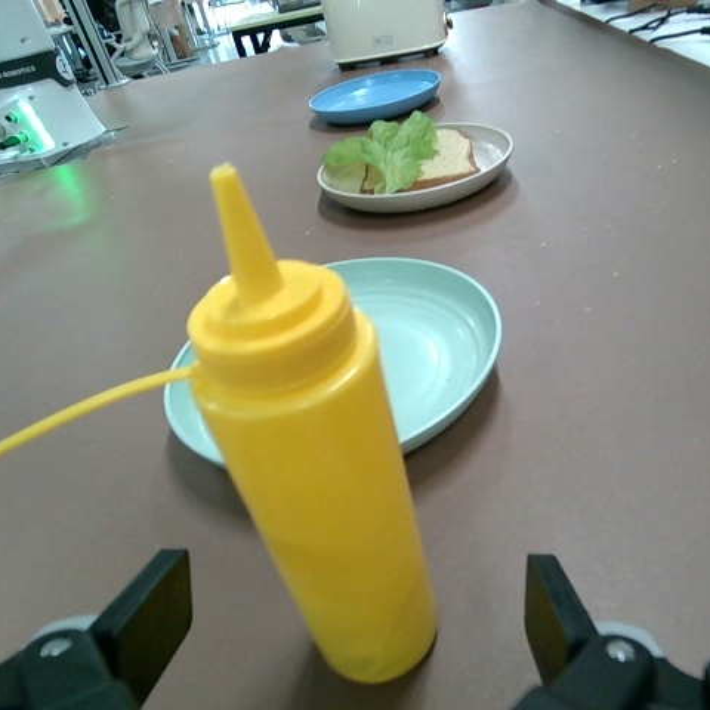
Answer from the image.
**Should the robot shift its gripper right or left to close the space between the gripper and the bottle at pixel <287, 380>?**
left

**Is the mint-green plate at pixel <435, 317> farther left than the robot hand? Reply YES or NO.**
NO

**Would getting the mint-green plate at pixel <435, 317> to the bottle at pixel <287, 380> involve moving it closer to the camera or farther from the camera?**
closer

